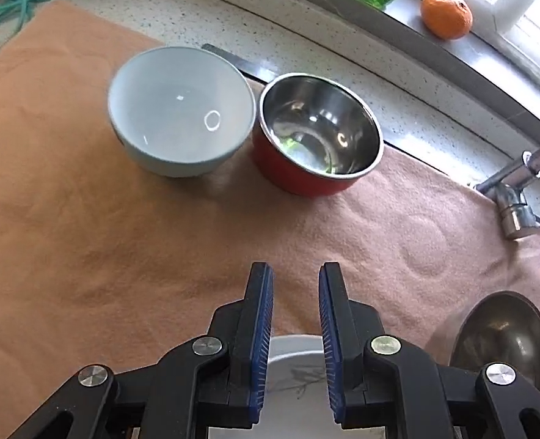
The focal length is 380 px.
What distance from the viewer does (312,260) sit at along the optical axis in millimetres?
301

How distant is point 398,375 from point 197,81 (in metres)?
0.271

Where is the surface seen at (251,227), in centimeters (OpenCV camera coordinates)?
(-1.4, 0.6, 29.9)

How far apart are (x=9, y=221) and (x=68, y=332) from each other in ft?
0.312

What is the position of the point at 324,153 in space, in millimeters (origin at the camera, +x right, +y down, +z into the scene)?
(49, -59, 335)

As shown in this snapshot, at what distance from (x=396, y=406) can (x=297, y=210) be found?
25.6cm

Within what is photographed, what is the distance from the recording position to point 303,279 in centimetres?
29.2

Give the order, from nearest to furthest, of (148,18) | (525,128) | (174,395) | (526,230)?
(174,395) → (526,230) → (148,18) → (525,128)

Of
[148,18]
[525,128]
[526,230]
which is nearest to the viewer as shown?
[526,230]

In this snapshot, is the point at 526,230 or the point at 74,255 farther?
the point at 526,230

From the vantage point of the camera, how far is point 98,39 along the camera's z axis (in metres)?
0.321

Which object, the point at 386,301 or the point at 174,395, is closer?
the point at 174,395

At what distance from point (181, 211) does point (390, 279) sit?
0.185 meters

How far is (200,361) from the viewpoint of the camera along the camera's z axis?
0.077 meters

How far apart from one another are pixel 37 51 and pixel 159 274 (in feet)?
0.820

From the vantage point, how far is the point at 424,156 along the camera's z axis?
448mm

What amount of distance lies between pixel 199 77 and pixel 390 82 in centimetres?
31.5

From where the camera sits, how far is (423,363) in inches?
2.88

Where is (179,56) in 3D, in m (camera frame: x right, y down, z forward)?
(-0.075, -0.128, 0.274)

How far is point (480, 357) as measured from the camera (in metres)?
0.272

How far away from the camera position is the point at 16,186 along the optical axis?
0.247m

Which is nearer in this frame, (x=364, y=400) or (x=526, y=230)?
(x=364, y=400)

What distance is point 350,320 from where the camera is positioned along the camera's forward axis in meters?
0.091
